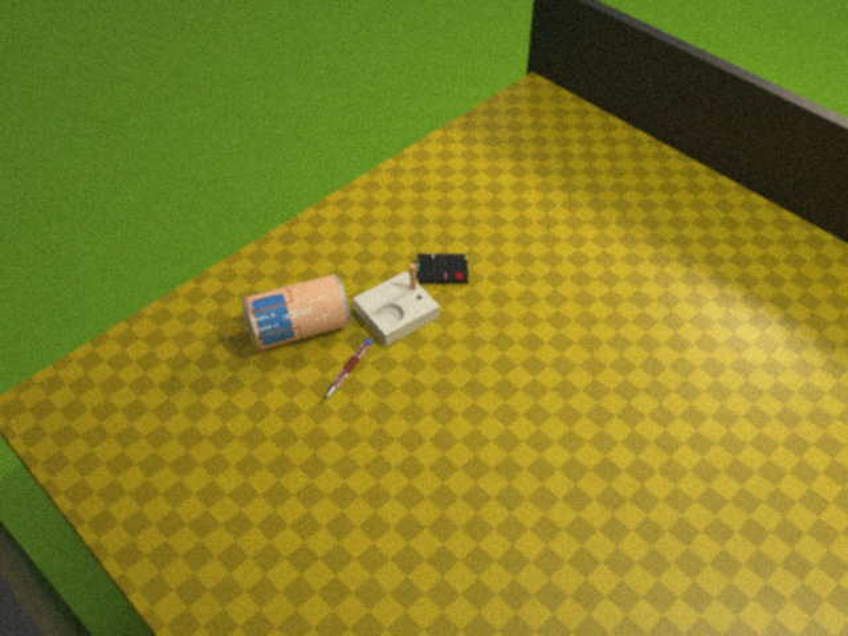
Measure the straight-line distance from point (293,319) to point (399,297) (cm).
approx. 14.3 cm
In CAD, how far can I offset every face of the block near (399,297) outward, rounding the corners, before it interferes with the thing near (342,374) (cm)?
approx. 1.1 cm
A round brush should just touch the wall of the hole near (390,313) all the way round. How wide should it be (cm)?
approx. 3.4 cm
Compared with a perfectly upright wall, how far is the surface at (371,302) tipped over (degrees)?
approx. 89 degrees
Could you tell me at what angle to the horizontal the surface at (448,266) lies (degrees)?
approx. 0 degrees
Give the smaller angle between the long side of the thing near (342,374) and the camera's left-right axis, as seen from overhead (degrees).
approx. 61 degrees
